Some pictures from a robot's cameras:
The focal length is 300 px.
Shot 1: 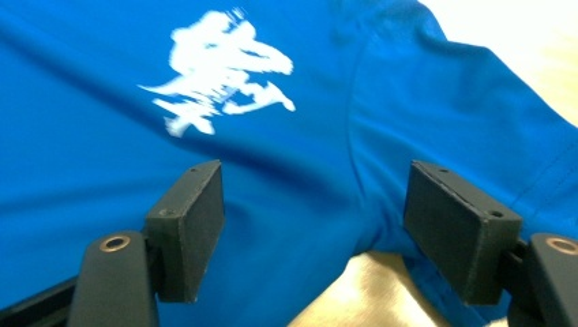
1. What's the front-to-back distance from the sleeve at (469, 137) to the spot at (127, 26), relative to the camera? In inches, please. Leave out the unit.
1.4
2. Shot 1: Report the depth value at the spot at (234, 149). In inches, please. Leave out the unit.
4.4
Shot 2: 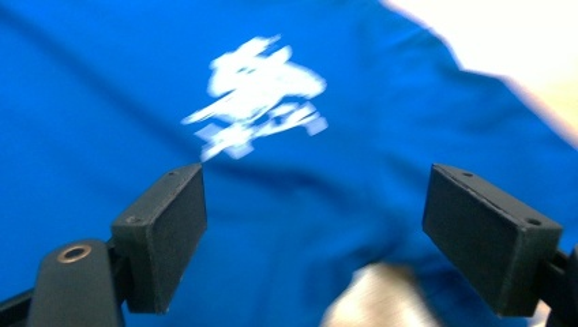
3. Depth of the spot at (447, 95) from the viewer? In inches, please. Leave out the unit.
6.5
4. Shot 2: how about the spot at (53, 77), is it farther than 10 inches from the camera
No
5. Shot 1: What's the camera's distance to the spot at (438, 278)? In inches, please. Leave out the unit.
3.8
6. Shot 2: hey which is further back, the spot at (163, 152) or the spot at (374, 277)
spot at (163, 152)
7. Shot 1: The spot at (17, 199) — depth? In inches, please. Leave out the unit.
3.9
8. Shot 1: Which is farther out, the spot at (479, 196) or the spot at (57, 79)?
spot at (57, 79)
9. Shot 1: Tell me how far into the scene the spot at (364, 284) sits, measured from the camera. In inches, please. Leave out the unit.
4.1
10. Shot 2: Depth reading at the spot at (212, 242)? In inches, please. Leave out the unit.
4.6
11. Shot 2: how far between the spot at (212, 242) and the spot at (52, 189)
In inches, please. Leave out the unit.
3.1
